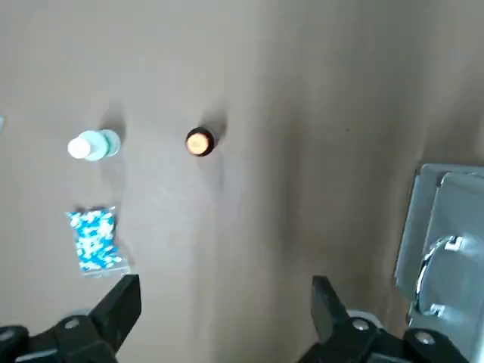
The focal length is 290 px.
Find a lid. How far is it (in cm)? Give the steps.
Location: (79, 147)
Edges: (79, 138), (79, 158)
Size in the image = 158 - 138 = 20 px
True size ~ 2.9 cm
Distance = focal length * true size / size in the image = 290 * 2.9 / 20 = 42.0 cm
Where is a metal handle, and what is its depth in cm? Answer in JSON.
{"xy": [449, 242], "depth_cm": 36.1}
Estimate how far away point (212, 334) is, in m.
0.598
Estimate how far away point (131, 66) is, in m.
0.488
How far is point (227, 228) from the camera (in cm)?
55.1
